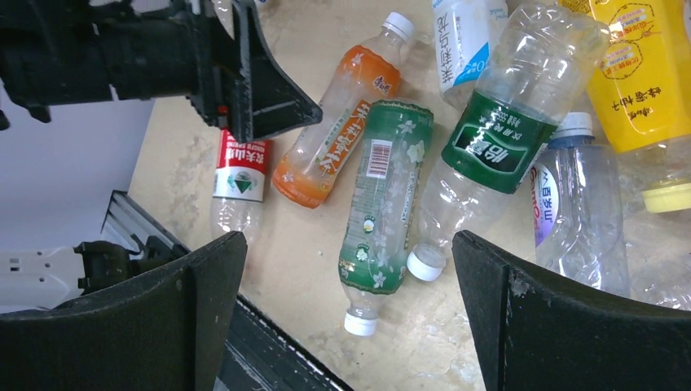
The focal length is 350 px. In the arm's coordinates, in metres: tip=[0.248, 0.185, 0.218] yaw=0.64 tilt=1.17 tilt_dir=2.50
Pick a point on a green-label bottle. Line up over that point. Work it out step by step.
Green-label bottle: pixel (386, 191)
Going straight down, the gripper lands at: (482, 251)
Gap right in the image ≈ -0.062 m
Gap up in the image ≈ 0.052 m
Image right, in the arm's axes = (cos(yaw), sin(yaw)) = (cos(0.64), sin(0.64)) = (0.802, 0.597)
Image up, in the arm's axes = (-sin(yaw), cos(yaw)) = (-0.597, 0.802)
Move = gap right × image right + gap up × image up = -0.062 × (0.802, 0.597) + 0.052 × (-0.597, 0.802) = (-0.081, 0.005) m
Goal = tip + move = (0.248, 0.185) + (-0.081, 0.005) = (0.167, 0.190) m
Length of the move = √((-0.081)² + 0.005²) = 0.081 m
Already lined up (within 0.02 m)? 0.081 ≥ 0.02, so no
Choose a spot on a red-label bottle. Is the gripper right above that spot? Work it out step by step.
Red-label bottle: pixel (239, 174)
Going straight down, the gripper lands at: (482, 251)
Gap right in the image ≈ -0.268 m
Gap up in the image ≈ 0.100 m
Image right, in the arm's axes = (cos(yaw), sin(yaw)) = (cos(0.64), sin(0.64)) = (0.802, 0.597)
Image up, in the arm's axes = (-sin(yaw), cos(yaw)) = (-0.597, 0.802)
Move = gap right × image right + gap up × image up = -0.268 × (0.802, 0.597) + 0.100 × (-0.597, 0.802) = (-0.275, -0.080) m
Goal = tip + move = (0.248, 0.185) + (-0.275, -0.080) = (-0.027, 0.105) m
Length of the move = √((-0.275)² + (-0.080)²) = 0.286 m
Lined up (within 0.02 m)? 0.286 ≥ 0.02, so no
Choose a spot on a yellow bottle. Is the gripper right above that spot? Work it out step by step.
Yellow bottle: pixel (644, 73)
Going straight down, the gripper lands at: (482, 251)
Gap right in the image ≈ 0.124 m
Gap up in the image ≈ 0.106 m
Image right, in the arm's axes = (cos(yaw), sin(yaw)) = (cos(0.64), sin(0.64)) = (0.802, 0.597)
Image up, in the arm's axes = (-sin(yaw), cos(yaw)) = (-0.597, 0.802)
Move = gap right × image right + gap up × image up = 0.124 × (0.802, 0.597) + 0.106 × (-0.597, 0.802) = (0.036, 0.159) m
Goal = tip + move = (0.248, 0.185) + (0.036, 0.159) = (0.284, 0.344) m
Length of the move = √(0.036² + 0.159²) = 0.163 m
Lined up (within 0.02 m)? 0.163 ≥ 0.02, so no
